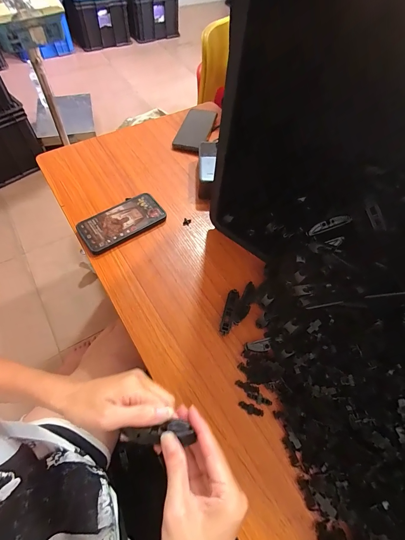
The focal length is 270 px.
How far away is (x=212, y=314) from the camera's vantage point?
0.453 meters

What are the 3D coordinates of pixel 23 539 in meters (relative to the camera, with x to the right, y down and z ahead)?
(-0.190, 0.285, 0.288)

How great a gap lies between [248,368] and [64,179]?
1.805ft

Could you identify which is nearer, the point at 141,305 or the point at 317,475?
the point at 317,475

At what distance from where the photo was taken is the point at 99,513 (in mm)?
395

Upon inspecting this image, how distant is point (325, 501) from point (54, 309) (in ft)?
3.542

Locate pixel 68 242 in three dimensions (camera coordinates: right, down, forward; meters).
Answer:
(-0.612, -0.125, 1.245)

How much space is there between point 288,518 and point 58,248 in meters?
1.262

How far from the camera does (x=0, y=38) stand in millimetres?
957

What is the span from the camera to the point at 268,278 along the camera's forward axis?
46.6cm

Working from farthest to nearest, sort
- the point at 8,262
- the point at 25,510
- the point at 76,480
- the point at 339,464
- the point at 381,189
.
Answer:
the point at 8,262
the point at 381,189
the point at 76,480
the point at 339,464
the point at 25,510

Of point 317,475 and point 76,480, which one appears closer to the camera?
point 317,475

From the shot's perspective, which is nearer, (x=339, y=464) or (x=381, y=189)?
(x=339, y=464)

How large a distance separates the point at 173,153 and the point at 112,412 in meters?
0.588

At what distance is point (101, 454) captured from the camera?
0.526 meters

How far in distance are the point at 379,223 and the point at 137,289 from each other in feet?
1.491

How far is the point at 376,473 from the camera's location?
31.5 cm

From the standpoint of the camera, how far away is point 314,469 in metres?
0.347

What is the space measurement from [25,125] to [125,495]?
156.8 cm

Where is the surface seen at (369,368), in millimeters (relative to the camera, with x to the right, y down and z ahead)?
(224, 132, 364)

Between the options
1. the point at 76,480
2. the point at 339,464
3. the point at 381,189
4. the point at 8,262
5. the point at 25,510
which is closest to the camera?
the point at 25,510

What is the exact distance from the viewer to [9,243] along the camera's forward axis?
124.6 centimetres

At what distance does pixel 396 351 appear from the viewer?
0.395m
